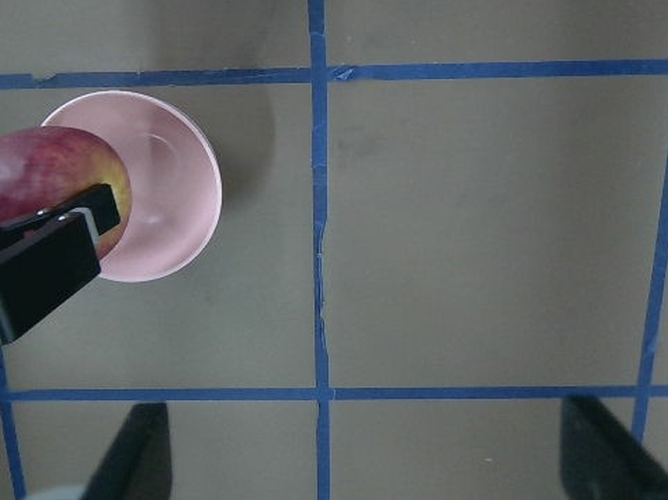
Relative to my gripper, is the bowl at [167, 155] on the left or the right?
left
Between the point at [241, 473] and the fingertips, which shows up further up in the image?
the fingertips
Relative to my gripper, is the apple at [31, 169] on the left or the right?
left
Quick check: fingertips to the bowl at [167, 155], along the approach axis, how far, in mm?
approx. 280 mm
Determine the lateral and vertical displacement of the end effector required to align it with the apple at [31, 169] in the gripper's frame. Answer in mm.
left by 140 mm / up by 50 mm
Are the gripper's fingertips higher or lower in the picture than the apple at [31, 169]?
lower
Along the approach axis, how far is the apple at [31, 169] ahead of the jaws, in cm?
approx. 13.3 cm
